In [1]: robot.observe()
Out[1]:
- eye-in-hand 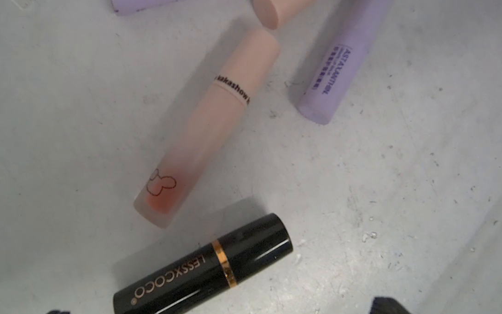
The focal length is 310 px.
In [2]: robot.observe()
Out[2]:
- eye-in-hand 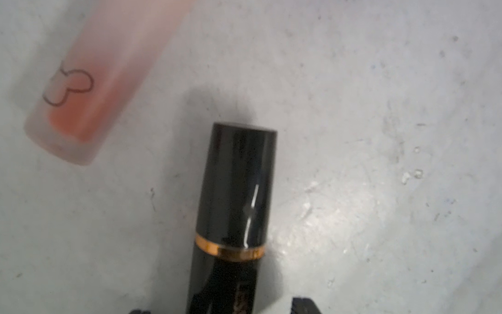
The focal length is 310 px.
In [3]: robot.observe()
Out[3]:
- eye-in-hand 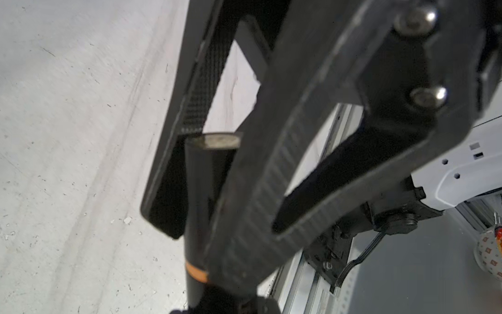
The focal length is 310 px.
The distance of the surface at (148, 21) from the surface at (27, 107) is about 20.8 cm.
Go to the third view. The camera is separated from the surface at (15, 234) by 24.3 cm.
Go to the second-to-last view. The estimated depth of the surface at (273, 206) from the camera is 9.9 cm.
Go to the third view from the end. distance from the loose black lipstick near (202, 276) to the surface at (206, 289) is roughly 0.5 cm
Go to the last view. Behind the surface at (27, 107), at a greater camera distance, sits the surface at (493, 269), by 48.4 cm.
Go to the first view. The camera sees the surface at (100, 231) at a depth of 12.9 cm.
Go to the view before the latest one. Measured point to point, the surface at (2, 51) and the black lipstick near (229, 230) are 7.0 cm apart.
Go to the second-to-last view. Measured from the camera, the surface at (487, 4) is 11.0 cm away.
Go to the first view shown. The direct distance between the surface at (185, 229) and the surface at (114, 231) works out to 3.1 cm.
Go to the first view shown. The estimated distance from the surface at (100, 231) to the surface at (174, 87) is 6.8 cm.
